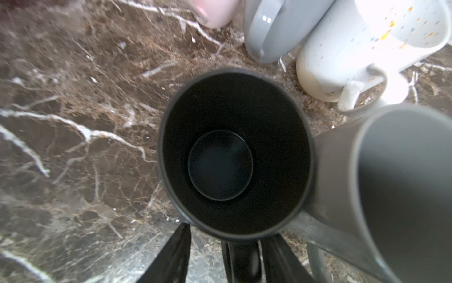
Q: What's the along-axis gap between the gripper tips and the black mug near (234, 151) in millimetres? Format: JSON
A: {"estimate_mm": 79}
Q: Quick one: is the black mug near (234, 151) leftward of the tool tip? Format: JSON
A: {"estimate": false}
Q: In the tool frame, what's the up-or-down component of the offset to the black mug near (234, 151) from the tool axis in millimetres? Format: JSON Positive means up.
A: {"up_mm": 4}
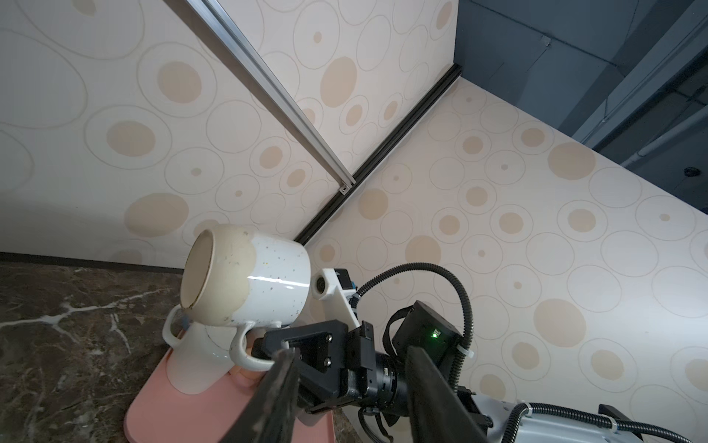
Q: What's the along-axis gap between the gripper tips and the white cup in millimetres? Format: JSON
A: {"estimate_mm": 180}
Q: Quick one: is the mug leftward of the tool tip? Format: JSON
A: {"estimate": true}
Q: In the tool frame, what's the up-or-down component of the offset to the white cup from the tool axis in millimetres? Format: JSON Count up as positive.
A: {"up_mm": -253}
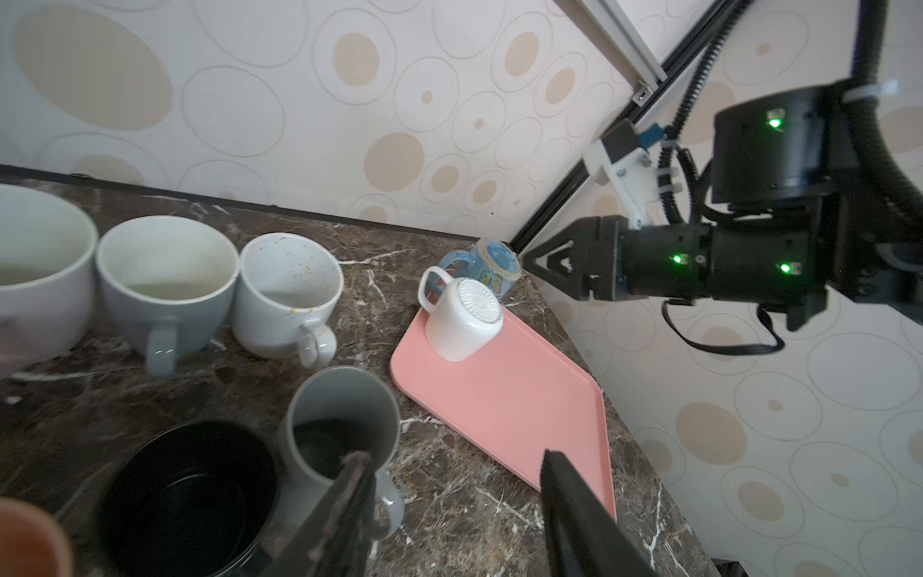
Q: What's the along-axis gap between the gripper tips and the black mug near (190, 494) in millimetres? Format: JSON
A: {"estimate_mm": 91}
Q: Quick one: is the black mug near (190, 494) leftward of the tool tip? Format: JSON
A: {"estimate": true}
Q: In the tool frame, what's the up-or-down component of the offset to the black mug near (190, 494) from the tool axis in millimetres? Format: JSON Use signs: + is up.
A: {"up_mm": -148}
